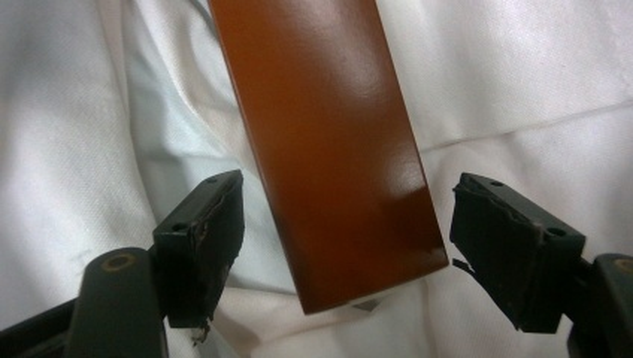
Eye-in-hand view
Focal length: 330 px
Guess how far the glossy brown box @ (329, 149) is from the lens. [centimetres] Just the number.
10.0
As seen in the photo, which lies farther from the camera: the spot at pixel (21, 23) or the spot at pixel (585, 161)?
spot at pixel (585, 161)
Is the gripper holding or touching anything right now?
No, the jaws are open and don't appear to be gripping anything.
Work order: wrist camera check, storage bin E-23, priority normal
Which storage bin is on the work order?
The work order lists storage bin E-23.
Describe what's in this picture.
A glossy reddish-brown rectangular object lies on pale, rumpled fabric between two open black gripper jaws.
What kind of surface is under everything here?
It's a wrinkled, whitish cloth.
